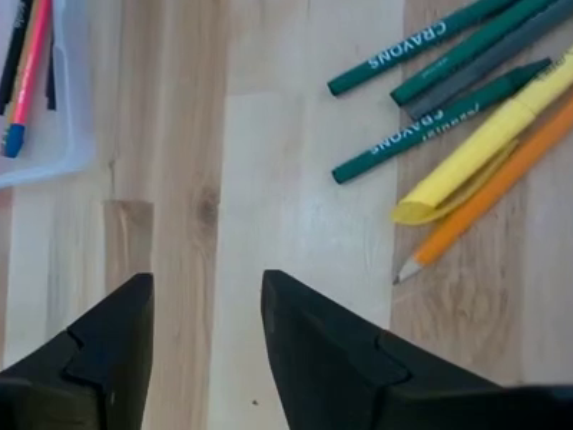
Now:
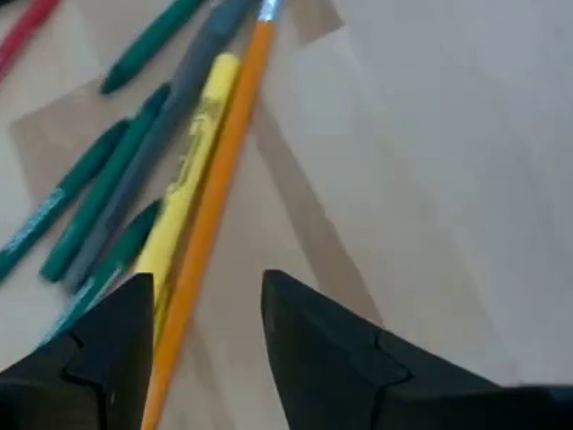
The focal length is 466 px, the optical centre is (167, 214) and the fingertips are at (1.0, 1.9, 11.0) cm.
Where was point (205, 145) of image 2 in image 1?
out of view
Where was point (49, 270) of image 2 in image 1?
[397, 94]
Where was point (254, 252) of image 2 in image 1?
out of view
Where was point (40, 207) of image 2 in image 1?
[415, 35]
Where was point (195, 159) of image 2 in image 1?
out of view
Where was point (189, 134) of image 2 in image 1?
out of view
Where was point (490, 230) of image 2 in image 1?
out of view
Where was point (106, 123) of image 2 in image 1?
out of view
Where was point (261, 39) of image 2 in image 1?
out of view
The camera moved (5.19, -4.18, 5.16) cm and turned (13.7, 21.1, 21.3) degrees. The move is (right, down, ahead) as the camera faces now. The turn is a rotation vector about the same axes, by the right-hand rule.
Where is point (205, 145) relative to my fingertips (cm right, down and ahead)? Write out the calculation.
In image 1: out of view, so can't triangulate
Depth by eye ≈ 16.4 cm
Right of the camera = (x - centre x) · depth / focal length = (205 - 167) · 16.4 / 466 = 1.3 cm
Down from the camera = (y - centre y) · depth / focal length = (145 - 214) · 16.4 / 466 = -2.4 cm
Offset = (right, down, depth) - fingertips = (1.3, -2.4, 16.4) - (1.0, 1.9, 11.0) = (0.3, -4.3, 5.4) cm
Between the fingers? no
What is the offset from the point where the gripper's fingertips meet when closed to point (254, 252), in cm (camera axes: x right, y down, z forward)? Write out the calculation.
In image 1: out of view, so can't triangulate
Depth by eye ≈ 16.3 cm
Right of the camera = (x - centre x) · depth / focal length = (254 - 167) · 16.3 / 466 = 3.0 cm
Down from the camera = (y - centre y) · depth / focal length = (252 - 214) · 16.3 / 466 = 1.3 cm
Offset = (right, down, depth) - fingertips = (3.0, 1.3, 16.3) - (1.0, 1.9, 11.0) = (2.0, -0.6, 5.3) cm
Between the fingers? no
